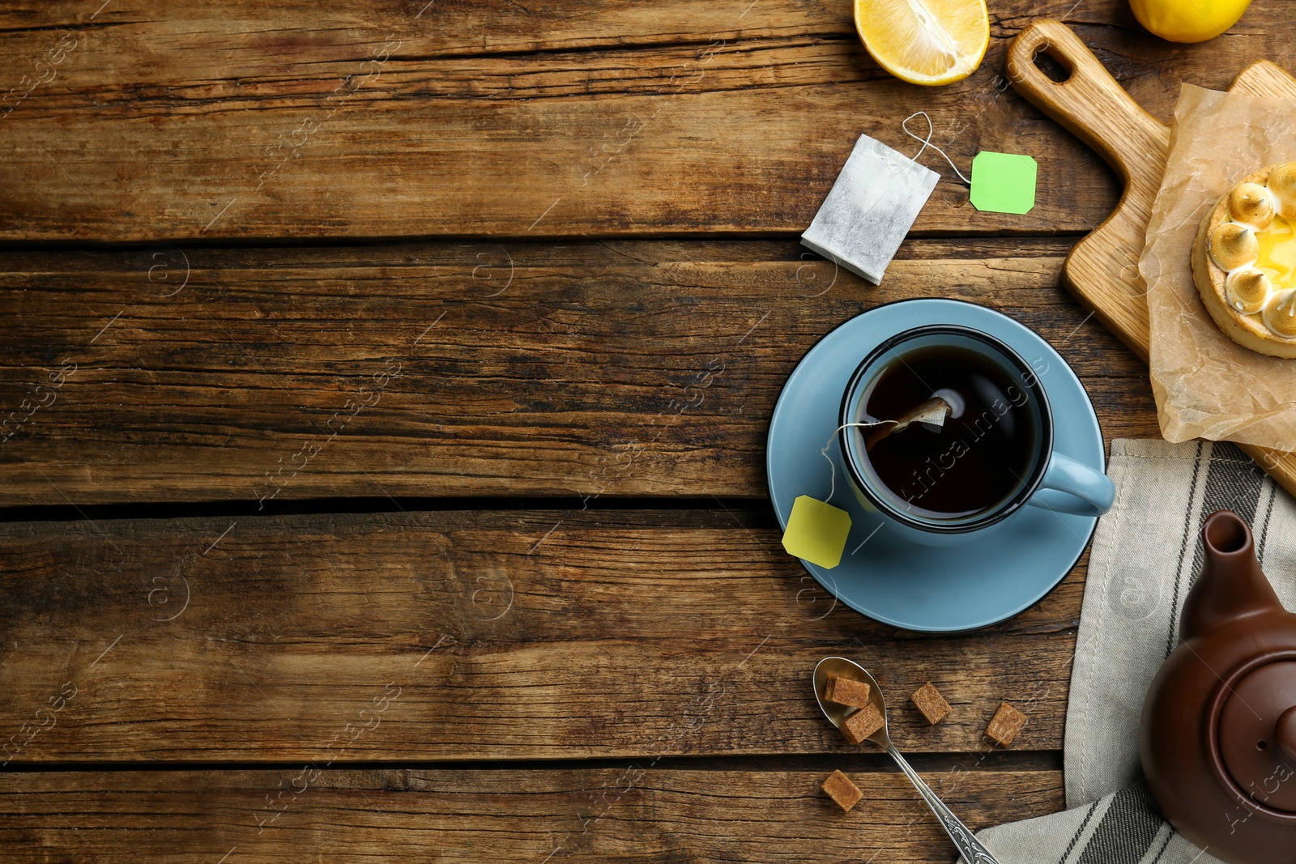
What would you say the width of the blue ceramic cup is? 0.085 m
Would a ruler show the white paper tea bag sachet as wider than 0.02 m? Yes
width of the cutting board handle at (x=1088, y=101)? 0.033 m
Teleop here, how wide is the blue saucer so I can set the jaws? 0.147 m
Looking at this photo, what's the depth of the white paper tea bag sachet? 0.485 m
